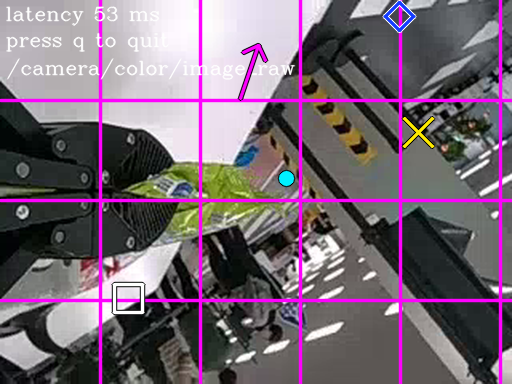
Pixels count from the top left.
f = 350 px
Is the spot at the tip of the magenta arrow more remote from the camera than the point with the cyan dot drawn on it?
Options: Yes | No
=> No
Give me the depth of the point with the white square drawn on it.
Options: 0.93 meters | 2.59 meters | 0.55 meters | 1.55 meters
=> 1.55 meters
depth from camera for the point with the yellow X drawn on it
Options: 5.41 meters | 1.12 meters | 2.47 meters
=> 2.47 meters
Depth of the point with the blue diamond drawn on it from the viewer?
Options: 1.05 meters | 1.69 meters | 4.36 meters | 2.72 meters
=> 2.72 meters
